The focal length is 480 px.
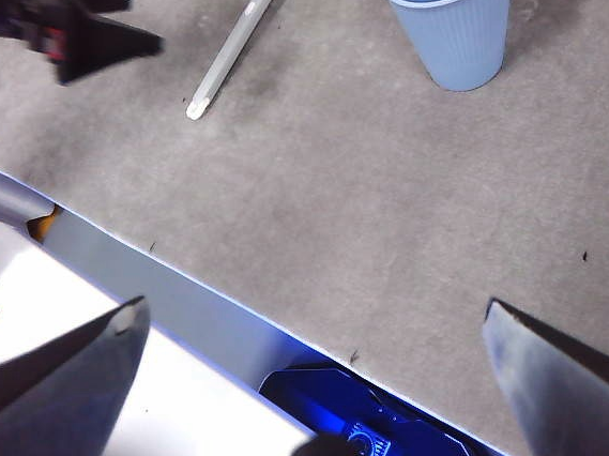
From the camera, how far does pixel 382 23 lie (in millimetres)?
427

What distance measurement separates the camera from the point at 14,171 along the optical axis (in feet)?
1.919

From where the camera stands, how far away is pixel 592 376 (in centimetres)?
8.9

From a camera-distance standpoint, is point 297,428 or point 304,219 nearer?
point 297,428

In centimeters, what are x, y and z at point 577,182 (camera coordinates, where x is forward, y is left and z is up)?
(31.2, -17.9, 3.0)

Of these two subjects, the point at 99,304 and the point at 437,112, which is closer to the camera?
the point at 437,112

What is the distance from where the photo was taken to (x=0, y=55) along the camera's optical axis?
698 millimetres

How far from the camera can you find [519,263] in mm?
312

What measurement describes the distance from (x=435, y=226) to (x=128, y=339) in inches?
10.47

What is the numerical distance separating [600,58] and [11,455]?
392 millimetres

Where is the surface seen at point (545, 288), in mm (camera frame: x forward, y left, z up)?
(301, -151, -38)

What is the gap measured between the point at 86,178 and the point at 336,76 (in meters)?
0.292

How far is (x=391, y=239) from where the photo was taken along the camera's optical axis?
35.6 cm

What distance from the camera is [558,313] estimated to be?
0.294 m

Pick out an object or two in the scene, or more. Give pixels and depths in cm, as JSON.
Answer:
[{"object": "cup", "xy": [456, 25], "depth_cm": 29.1}]

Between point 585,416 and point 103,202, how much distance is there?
489mm

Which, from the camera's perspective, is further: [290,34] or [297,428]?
[290,34]

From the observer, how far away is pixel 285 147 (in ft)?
1.398
